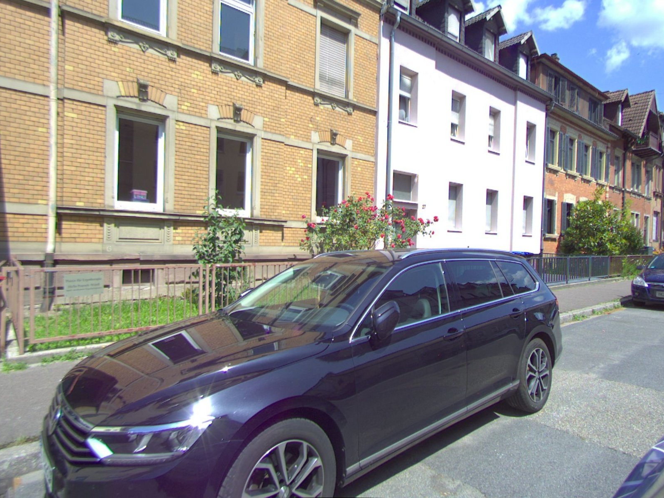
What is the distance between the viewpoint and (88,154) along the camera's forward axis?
7.40m

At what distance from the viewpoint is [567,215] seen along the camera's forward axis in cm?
2049

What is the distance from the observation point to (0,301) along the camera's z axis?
184 inches

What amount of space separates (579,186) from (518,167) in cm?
679

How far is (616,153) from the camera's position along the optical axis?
24876 millimetres

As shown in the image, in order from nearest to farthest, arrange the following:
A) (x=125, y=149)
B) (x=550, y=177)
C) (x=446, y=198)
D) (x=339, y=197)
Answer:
(x=339, y=197), (x=125, y=149), (x=446, y=198), (x=550, y=177)

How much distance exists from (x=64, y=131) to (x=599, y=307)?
11835 mm

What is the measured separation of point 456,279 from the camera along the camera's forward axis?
313 centimetres

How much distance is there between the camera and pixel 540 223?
60.4ft

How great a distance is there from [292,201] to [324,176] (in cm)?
387

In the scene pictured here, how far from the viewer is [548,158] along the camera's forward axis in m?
18.8

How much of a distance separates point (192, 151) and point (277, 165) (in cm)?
203

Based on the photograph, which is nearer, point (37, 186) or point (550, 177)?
point (37, 186)

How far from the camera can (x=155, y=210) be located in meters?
8.34

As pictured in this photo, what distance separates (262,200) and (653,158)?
31.1m

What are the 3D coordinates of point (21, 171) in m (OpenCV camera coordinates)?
(-5.20, -1.25, 6.91)

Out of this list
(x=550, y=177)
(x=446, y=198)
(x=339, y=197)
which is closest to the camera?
(x=339, y=197)

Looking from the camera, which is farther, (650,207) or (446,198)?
(650,207)

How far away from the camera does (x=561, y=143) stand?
19917mm

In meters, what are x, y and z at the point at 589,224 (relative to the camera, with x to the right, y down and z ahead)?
(10.72, -0.98, 17.10)

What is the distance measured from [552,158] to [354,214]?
15388 mm

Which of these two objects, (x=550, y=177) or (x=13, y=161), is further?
(x=550, y=177)

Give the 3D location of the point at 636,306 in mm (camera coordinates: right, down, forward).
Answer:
(8005, 1443, 10790)
